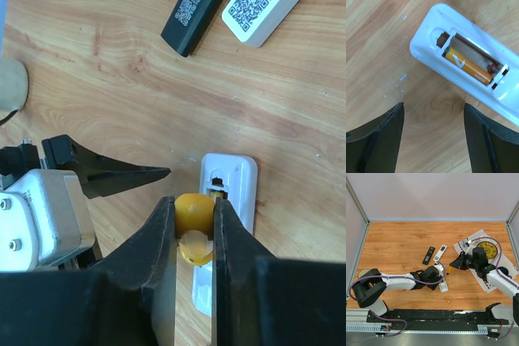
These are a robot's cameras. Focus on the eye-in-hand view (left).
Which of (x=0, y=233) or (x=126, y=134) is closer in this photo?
(x=0, y=233)

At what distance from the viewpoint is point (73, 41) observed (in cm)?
46.0

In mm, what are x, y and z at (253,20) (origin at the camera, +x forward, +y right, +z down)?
(237, 56, -107)

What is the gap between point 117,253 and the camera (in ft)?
0.292

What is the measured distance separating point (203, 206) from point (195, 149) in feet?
0.605

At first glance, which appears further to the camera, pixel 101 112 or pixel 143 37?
pixel 101 112

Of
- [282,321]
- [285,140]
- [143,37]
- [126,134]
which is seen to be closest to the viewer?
[282,321]

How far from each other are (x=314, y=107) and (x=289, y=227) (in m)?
0.086

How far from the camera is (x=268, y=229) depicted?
258mm

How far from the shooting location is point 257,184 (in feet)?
0.866

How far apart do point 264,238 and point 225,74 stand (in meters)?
0.135

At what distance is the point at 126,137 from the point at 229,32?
0.161 metres

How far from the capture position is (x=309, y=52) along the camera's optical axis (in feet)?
0.755

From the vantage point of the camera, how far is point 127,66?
377 millimetres

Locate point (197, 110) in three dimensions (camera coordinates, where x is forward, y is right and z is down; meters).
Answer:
(0.306, 0.023, -0.055)

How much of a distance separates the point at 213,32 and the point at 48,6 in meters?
0.331

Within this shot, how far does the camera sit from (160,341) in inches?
2.97

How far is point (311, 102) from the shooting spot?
23.1cm

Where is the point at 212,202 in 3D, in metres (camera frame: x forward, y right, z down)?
(0.133, 0.015, 0.011)

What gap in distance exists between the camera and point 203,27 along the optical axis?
0.291 meters

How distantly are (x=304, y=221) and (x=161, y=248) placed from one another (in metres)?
0.174

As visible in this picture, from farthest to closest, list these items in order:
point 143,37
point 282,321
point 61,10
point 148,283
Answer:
point 61,10
point 143,37
point 148,283
point 282,321

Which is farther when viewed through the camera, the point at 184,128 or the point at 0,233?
the point at 184,128
